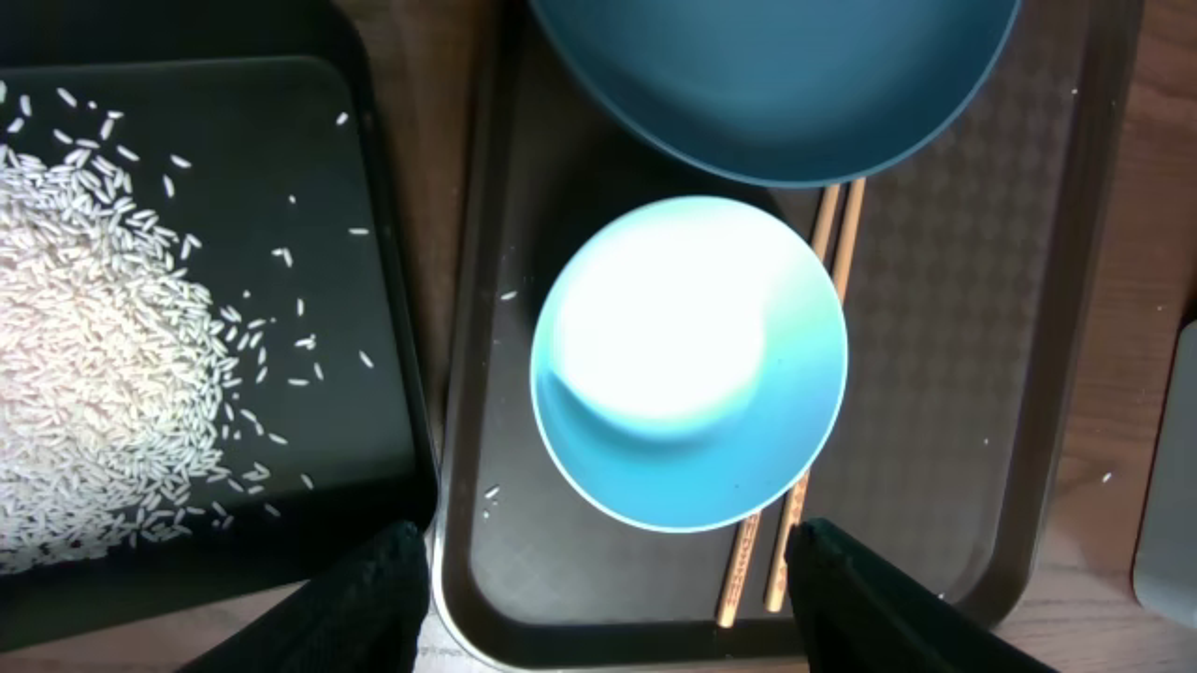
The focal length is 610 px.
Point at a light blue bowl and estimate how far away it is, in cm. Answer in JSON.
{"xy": [687, 372], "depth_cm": 26.1}
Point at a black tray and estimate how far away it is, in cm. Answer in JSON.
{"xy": [230, 77], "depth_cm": 20.8}
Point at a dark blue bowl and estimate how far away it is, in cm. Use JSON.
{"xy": [792, 92], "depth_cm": 25.4}
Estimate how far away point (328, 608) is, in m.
0.068
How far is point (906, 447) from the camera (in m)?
0.298
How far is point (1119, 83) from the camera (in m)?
0.301
